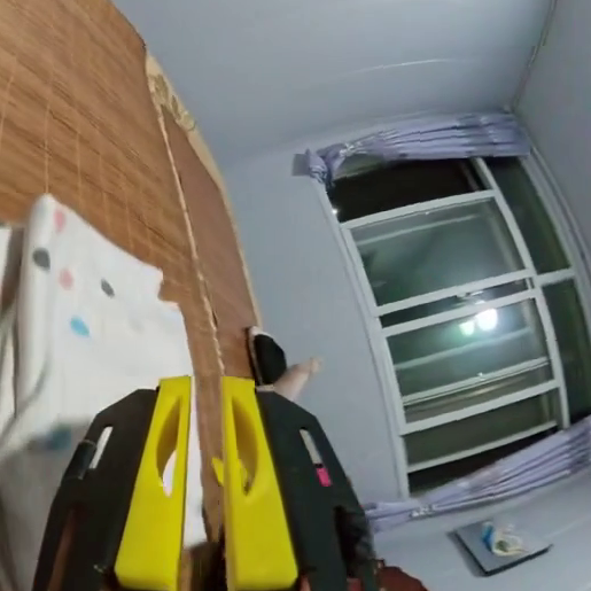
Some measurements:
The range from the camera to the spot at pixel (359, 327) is 9.6 ft.
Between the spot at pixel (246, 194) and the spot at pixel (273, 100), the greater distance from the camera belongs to the spot at pixel (246, 194).
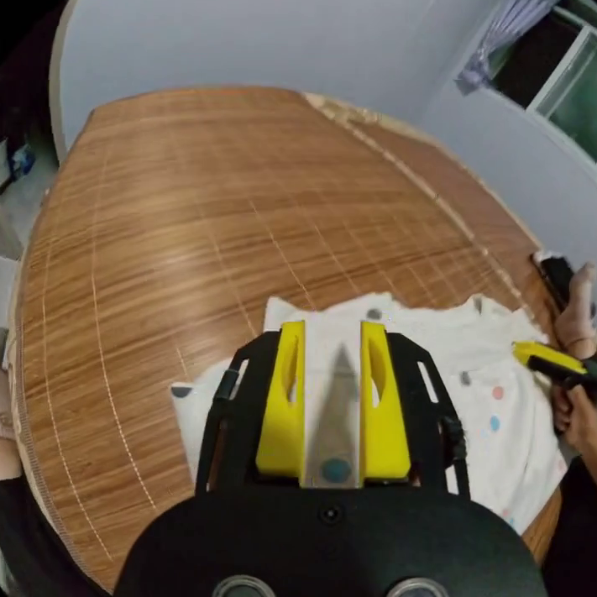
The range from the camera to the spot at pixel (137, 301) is 0.9 ft.
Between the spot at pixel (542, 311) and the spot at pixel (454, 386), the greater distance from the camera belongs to the spot at pixel (542, 311).
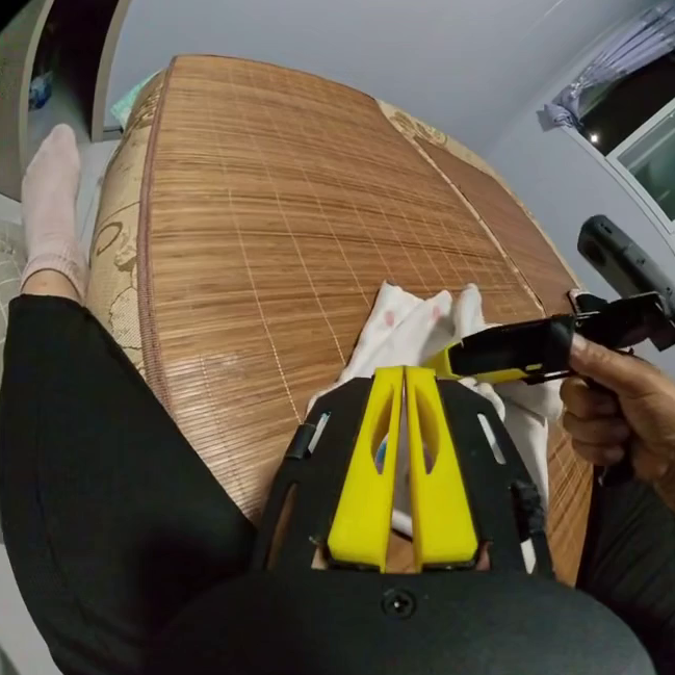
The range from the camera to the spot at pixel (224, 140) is 1.9 ft.
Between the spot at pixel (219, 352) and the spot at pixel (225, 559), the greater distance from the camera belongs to the spot at pixel (219, 352).
